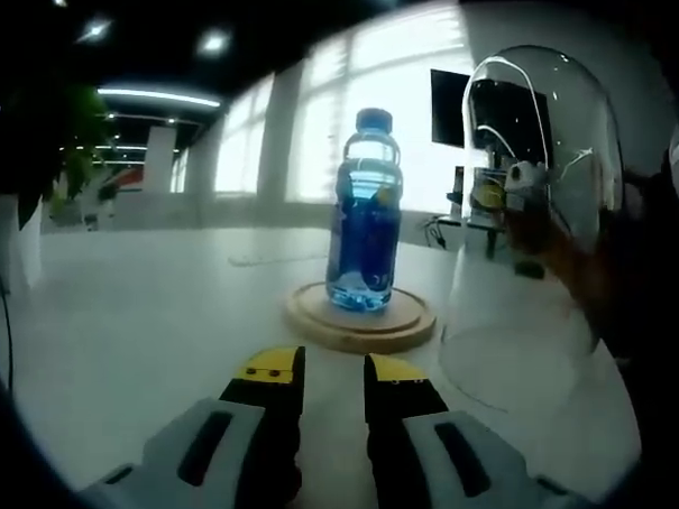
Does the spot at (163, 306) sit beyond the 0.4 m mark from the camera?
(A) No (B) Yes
A
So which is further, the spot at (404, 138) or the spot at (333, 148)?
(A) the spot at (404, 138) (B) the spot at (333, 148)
B
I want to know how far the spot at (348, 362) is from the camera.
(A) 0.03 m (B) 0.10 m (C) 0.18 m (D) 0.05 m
C
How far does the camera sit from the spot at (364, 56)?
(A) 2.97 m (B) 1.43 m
B
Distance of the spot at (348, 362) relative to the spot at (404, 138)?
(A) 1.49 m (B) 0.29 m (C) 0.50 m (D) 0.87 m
A
